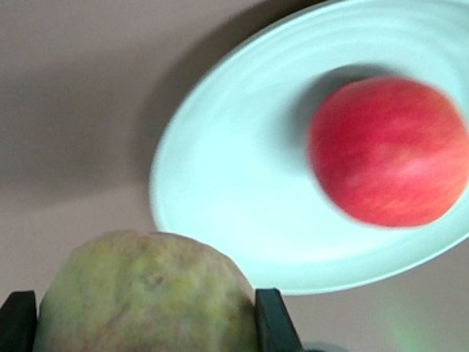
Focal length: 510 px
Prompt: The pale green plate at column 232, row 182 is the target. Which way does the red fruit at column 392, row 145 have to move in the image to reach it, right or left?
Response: left

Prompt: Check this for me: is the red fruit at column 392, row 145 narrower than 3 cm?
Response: nope

